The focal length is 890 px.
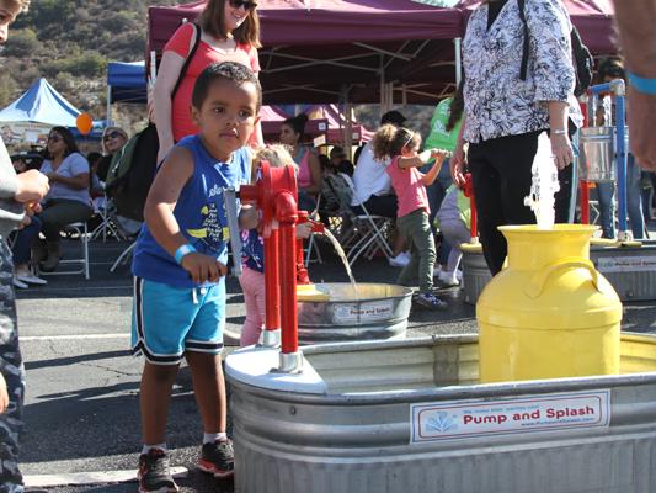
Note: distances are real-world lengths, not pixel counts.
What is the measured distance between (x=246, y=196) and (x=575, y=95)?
3.02 meters

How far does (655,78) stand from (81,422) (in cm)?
278

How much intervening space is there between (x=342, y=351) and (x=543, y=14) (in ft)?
5.62

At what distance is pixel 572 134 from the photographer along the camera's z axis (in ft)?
14.8

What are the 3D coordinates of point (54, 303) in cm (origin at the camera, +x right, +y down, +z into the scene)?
(-207, 43, 677)

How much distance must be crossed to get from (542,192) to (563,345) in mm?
789

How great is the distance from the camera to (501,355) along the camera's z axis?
2611 millimetres

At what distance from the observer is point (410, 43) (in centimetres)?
1115

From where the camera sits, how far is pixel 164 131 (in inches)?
142

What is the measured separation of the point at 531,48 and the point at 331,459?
216 cm

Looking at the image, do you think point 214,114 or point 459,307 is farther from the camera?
point 459,307

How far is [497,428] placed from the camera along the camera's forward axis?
224cm

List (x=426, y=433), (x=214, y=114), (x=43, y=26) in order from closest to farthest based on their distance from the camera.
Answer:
(x=426, y=433) < (x=214, y=114) < (x=43, y=26)

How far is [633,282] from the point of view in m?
5.93

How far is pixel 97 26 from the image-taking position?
2855 inches

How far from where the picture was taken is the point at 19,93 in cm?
5704

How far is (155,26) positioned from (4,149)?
5.25 metres

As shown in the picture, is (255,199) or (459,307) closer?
(255,199)

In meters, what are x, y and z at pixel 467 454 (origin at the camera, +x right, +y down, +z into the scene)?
(0.35, 0.52, 2.24)

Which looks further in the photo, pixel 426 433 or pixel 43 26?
pixel 43 26

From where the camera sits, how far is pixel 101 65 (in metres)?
63.1

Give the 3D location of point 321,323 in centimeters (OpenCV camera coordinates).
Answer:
(-2, 30, 346)

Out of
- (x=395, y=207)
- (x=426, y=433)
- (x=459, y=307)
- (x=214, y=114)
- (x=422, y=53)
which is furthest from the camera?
(x=422, y=53)
